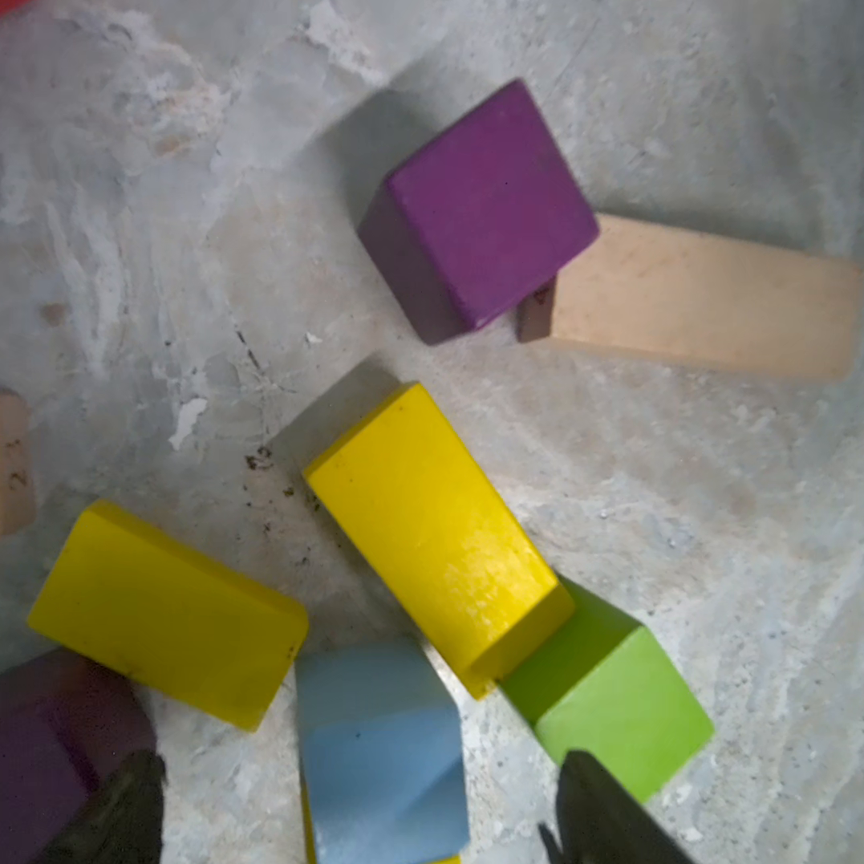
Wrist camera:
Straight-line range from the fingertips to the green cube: 0.051 m.
